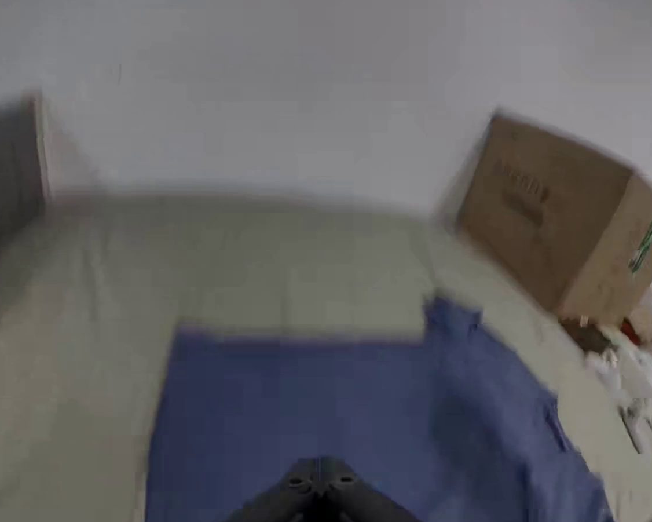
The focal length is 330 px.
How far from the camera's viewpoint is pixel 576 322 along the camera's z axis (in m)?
0.837

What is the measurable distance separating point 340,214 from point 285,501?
0.966 metres

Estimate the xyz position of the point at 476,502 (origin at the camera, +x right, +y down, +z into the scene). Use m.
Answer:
(0.197, 0.295, 0.309)

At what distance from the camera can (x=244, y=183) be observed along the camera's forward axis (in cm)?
104.4

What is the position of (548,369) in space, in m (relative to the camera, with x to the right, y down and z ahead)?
(0.492, 0.214, 0.587)

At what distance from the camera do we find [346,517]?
6.6cm

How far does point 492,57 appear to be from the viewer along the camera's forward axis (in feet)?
3.130

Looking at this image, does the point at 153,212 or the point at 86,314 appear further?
the point at 153,212

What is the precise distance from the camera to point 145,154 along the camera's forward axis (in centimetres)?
91.1

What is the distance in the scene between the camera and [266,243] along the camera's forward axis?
74.2 cm

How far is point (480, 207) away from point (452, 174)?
164mm

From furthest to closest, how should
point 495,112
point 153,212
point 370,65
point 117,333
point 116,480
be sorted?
point 495,112 > point 370,65 > point 153,212 > point 117,333 > point 116,480

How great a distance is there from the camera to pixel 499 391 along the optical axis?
49.6cm

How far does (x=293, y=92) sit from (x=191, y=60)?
0.315 m

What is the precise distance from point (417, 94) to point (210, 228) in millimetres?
783

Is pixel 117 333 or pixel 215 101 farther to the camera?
pixel 215 101

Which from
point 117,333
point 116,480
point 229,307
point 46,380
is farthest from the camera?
point 229,307

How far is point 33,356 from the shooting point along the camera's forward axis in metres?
0.338

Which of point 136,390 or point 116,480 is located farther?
point 136,390

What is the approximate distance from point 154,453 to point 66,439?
115mm

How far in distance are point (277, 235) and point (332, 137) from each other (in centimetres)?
43.8

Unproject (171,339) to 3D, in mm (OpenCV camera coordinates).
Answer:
(-226, 108, 436)

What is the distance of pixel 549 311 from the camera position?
0.793 m
